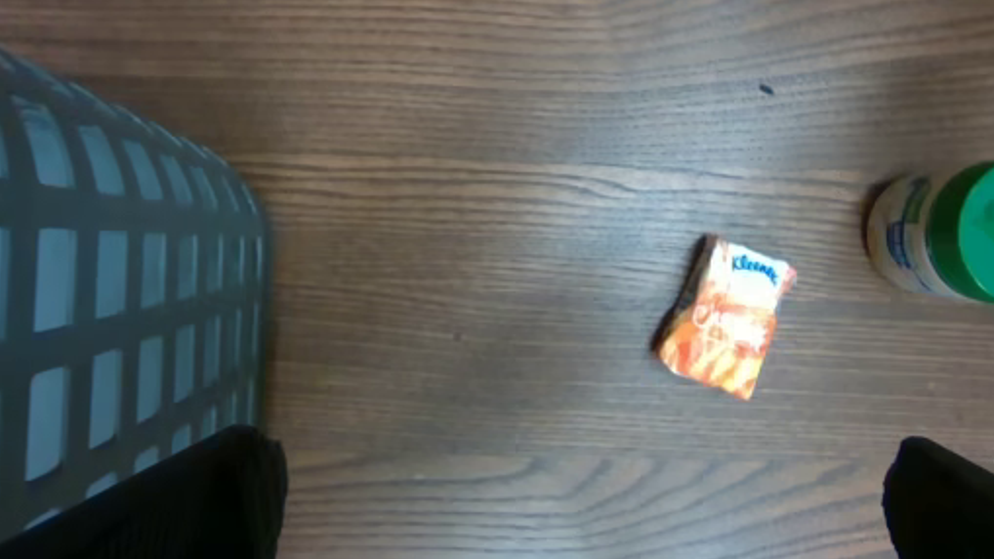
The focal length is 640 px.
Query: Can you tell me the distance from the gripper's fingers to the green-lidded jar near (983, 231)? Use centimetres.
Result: About 25.6 cm straight-line.
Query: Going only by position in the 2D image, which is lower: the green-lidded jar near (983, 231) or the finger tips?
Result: In the 2D image, the finger tips appear lower than the green-lidded jar near (983, 231).
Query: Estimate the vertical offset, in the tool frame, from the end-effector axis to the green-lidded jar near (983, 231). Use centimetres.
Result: Move 4.6 cm down.
